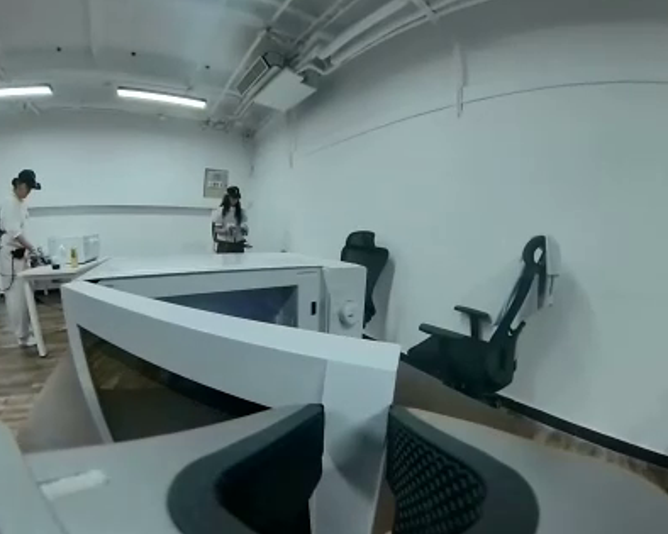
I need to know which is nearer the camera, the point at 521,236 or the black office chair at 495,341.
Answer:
black office chair at 495,341
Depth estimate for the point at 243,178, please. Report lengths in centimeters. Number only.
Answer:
499.4
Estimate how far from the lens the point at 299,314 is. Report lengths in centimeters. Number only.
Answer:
44.2
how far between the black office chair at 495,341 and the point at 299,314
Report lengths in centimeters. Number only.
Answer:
111.8
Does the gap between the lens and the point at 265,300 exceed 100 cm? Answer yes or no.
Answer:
No
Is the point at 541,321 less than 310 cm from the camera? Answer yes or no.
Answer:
Yes
